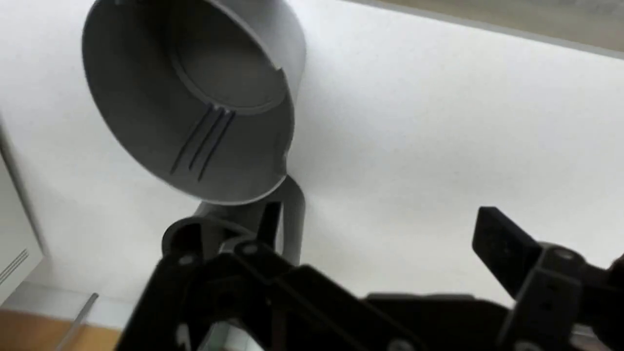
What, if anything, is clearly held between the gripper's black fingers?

nothing clearly visible

Estimate the camera's range to pixel (388, 98).

40.4 centimeters.

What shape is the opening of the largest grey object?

round

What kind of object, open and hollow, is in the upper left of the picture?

a grey cup-like container

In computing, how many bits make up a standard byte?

eight

Compute the depth of pixel (190, 133) in camera coordinates.

36.2 centimeters.

Work out which of the point located at (293, 209) and pixel (403, 19) is closer to the camera.

Pixel (403, 19).

